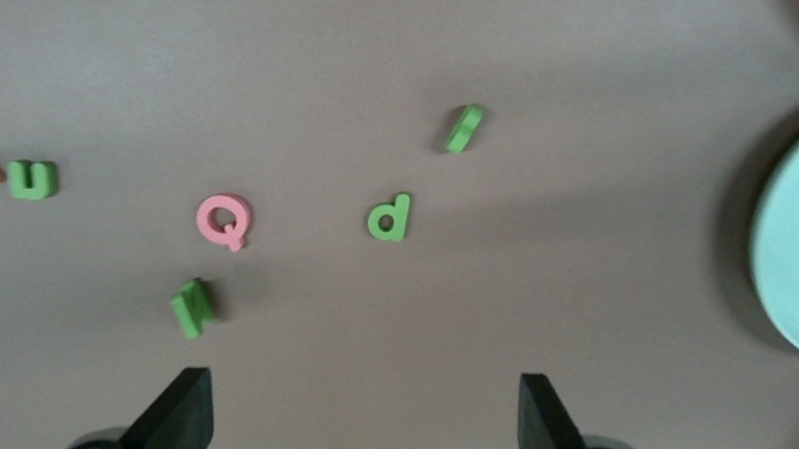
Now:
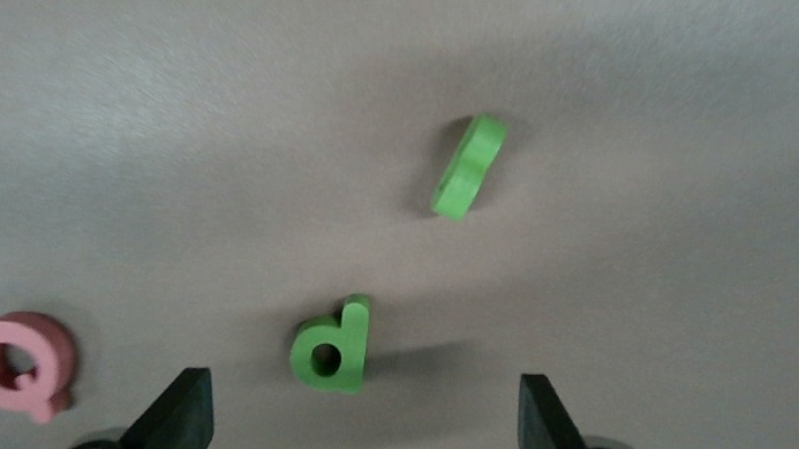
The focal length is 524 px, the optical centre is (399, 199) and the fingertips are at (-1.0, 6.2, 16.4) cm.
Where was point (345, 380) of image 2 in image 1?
[395, 234]
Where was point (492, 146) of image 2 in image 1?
[476, 120]
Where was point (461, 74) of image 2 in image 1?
[462, 84]
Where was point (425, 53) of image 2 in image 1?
[443, 71]
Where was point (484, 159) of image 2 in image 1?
[471, 126]
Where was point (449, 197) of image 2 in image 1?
[455, 142]
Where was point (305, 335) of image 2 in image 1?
[376, 209]
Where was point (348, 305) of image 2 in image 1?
[399, 196]
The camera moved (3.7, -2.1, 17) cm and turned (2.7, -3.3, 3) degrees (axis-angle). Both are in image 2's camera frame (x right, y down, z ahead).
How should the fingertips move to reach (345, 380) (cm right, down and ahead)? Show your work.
Same point in image 1: (395, 234)
Lens distortion: small
With the camera's turn undone = (395, 234) rotated by (-2.7, 3.3, -3) degrees = (428, 258)
Disparity in y = 258 − 380 = -122 px
Pixels from centre = 258 − 199 = 59 px
Depth = (focal length × move down − pixels from centre × move ahead) ÷ disparity = (524 × (-2.1) − 59 × 17) ÷ (-122) = (-1100.4 − 1003) ÷ (-122) = -2103.4 ÷ (-122) = 17.2 cm
Right of the camera = (x − centre x) × depth ÷ focal length = (345 − 399) × 17.2 ÷ 524 = -1.8 cm
Down from the camera = (y − centre y) × depth ÷ focal length = (380 − 199) × 17.2 ÷ 524 = 5.9 cm
From the fingertips = (right, down, depth) − fingertips = (-1.8, 5.9, 17.2) − (-1.0, 6.2, 16.4) = (-0.8, -0.3, 0.8) cm
Would closing now pinch that exact spot? maybe
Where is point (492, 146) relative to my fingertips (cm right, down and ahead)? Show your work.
Same point in image 1: (476, 120)
Lens distortion: small
With the camera's turn undone = (476, 120) rotated by (-2.7, 3.3, -3) degrees = (503, 140)
Disparity in x = 503 − 492 = 11 px
Pixels from centre = 503 − 399 = 104 px
Depth = (focal length × move right − pixels from centre × move ahead) ÷ disparity = (524 × 3.7 − 104 × 17) ÷ 11 = (1938.8 − 1768) ÷ 11 = 170.8 ÷ 11 = 15.5 cm
Right of the camera = (x − centre x) × depth ÷ focal length = (492 − 399) × 15.5 ÷ 524 = 2.8 cm
Down from the camera = (y − centre y) × depth ÷ focal length = (146 − 199) × 15.5 ÷ 524 = -1.6 cm
From the fingertips = (right, down, depth) − fingertips = (2.8, -1.6, 15.5) − (-1.0, 6.2, 16.4) = (3.8, -7.8, -0.9) cm
Would closing now pinch that exact spot? no
